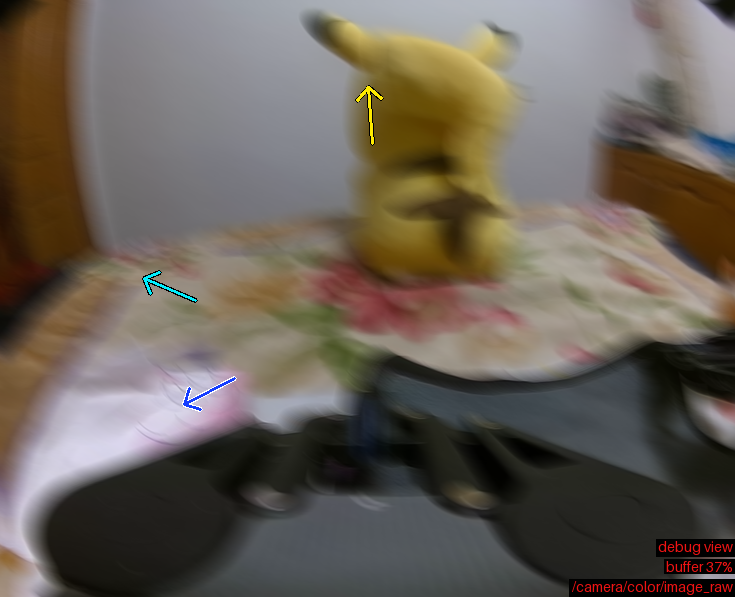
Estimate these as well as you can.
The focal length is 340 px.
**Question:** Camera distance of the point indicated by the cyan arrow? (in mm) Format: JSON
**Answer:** {"estimate_mm": 486}

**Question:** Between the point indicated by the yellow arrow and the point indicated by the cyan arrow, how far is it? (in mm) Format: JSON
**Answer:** {"estimate_mm": 463}

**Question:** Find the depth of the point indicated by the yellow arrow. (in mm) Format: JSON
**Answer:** {"estimate_mm": 379}

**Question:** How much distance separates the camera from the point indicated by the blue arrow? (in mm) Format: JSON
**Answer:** {"estimate_mm": 165}

